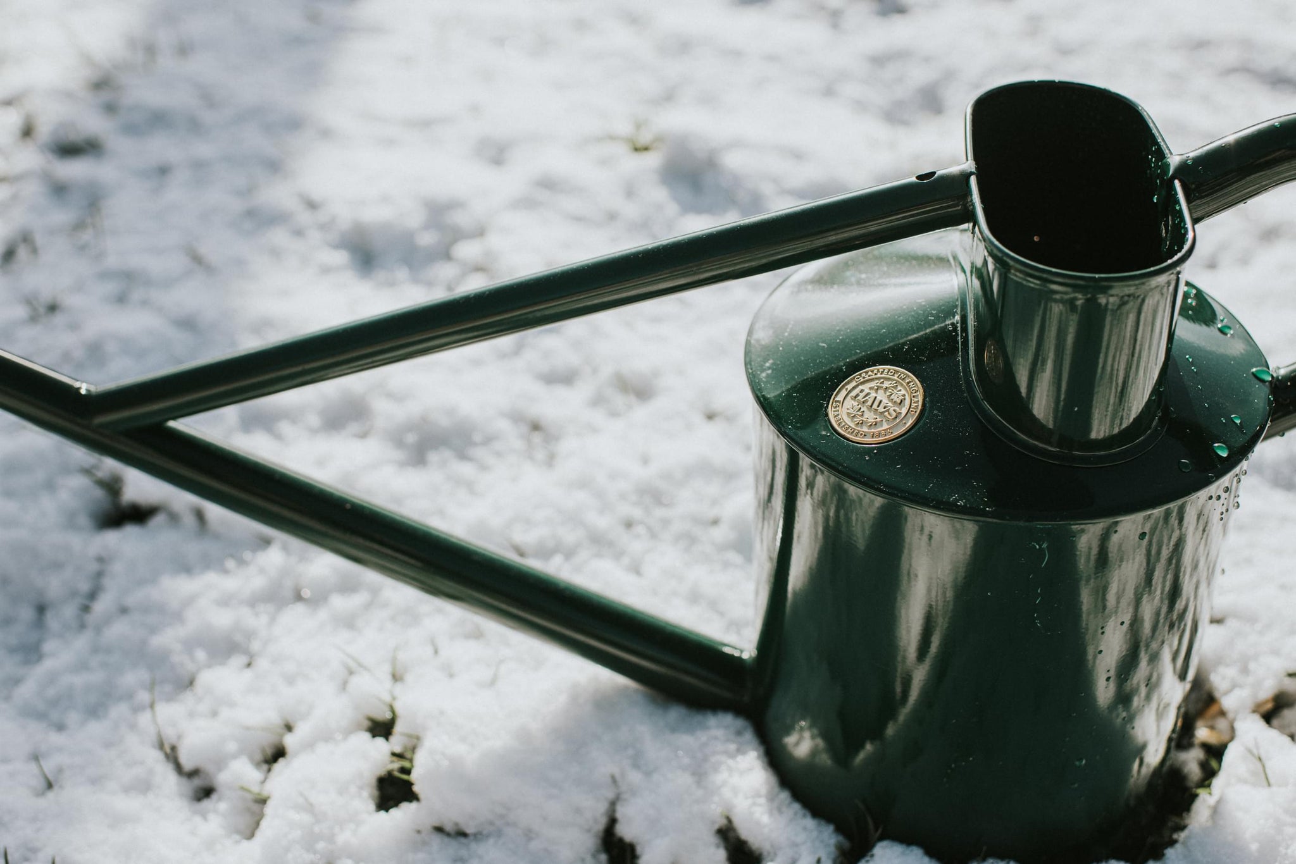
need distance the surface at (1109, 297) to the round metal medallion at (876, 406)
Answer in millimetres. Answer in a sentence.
From the surface at (1109, 297) to the round metal medallion at (876, 406) it is 74 millimetres.
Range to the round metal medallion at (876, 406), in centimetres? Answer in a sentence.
Looking through the camera, the round metal medallion at (876, 406) is about 47.1 centimetres away.
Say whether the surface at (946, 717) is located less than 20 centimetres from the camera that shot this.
no
